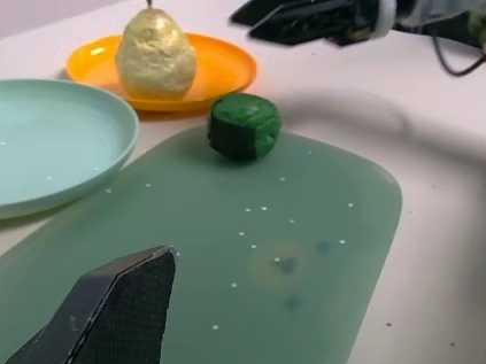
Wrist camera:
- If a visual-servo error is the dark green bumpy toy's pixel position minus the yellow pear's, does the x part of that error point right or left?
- right
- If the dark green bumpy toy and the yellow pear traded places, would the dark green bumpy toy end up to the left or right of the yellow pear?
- left
